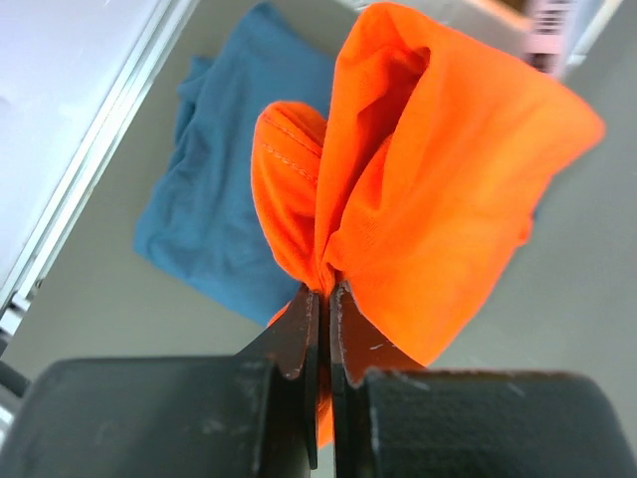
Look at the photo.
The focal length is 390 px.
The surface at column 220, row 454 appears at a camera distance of 30 millimetres.
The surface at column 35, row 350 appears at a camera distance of 361 millimetres.
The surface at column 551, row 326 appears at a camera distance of 312 millimetres.
